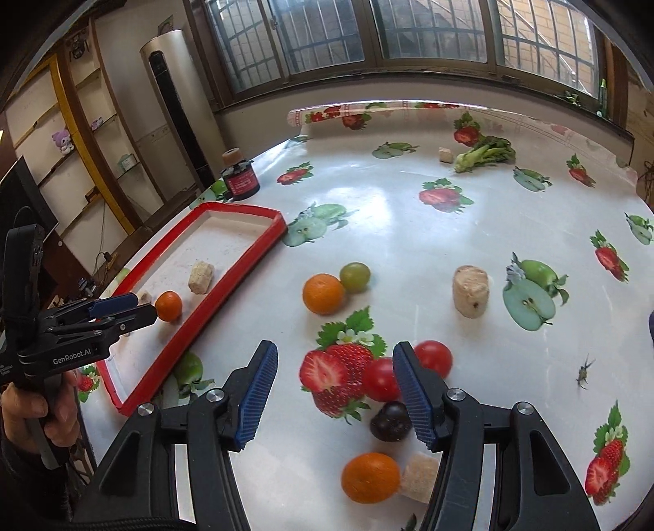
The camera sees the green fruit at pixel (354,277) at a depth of 21.8cm.
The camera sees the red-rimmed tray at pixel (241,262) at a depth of 25.5cm.
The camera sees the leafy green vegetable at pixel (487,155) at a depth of 33.2cm.
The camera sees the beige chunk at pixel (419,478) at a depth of 10.5cm.
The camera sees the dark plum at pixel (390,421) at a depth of 13.4cm.
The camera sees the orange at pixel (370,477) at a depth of 10.7cm.
